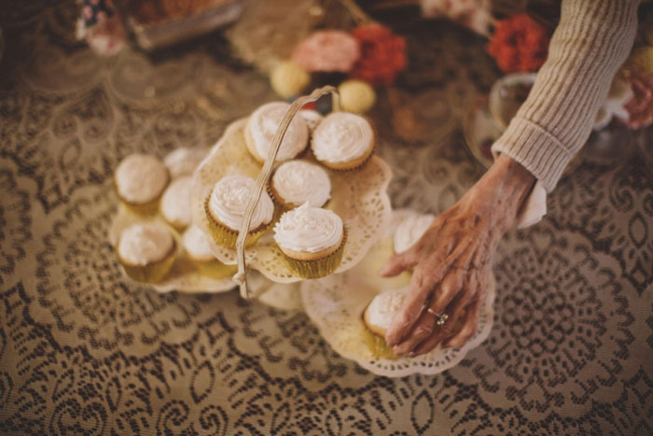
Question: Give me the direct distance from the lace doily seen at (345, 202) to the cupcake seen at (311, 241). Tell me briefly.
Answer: ~4 inches

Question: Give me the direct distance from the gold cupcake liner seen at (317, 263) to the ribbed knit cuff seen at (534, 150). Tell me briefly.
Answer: ~10 inches

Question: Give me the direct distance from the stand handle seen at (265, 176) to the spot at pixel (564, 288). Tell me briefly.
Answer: ~17 inches

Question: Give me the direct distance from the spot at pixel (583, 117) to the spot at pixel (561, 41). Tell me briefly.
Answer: ~4 inches

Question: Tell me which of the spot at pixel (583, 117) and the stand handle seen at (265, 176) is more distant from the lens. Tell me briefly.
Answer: Looks like the spot at pixel (583, 117).

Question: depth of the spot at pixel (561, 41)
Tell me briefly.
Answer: About 25 inches from the camera.

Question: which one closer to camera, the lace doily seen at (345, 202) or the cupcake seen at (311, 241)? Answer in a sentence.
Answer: The cupcake is nearer.

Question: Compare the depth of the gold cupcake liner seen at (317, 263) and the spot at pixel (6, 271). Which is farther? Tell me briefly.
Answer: the spot at pixel (6, 271)

